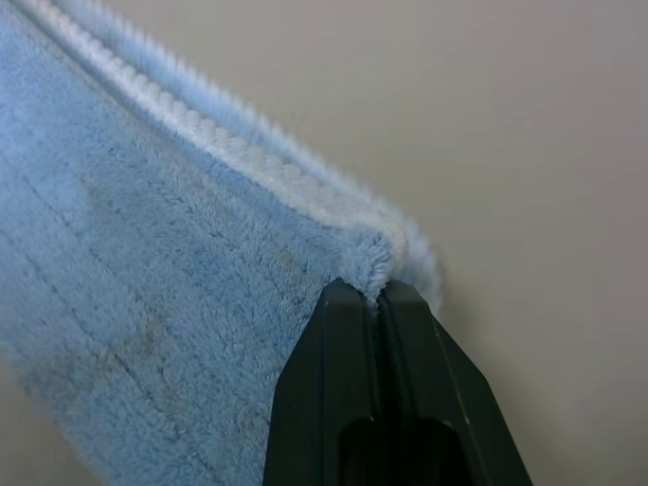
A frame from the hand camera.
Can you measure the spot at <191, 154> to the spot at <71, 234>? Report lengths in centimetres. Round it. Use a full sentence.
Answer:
The vector from the spot at <191, 154> to the spot at <71, 234> has a length of 4 cm.
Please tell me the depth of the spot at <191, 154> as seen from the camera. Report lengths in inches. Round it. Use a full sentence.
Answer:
Along the camera's viewing axis, the spot at <191, 154> is 4 in out.
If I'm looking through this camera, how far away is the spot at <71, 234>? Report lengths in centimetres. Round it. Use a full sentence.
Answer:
Looking through the camera, the spot at <71, 234> is about 10 cm away.
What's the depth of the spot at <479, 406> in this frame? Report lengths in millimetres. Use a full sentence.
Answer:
The spot at <479, 406> sits 61 mm from the camera.
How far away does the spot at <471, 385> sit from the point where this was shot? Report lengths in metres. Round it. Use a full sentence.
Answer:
Looking through the camera, the spot at <471, 385> is about 0.06 m away.
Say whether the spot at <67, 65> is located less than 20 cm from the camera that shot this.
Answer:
yes
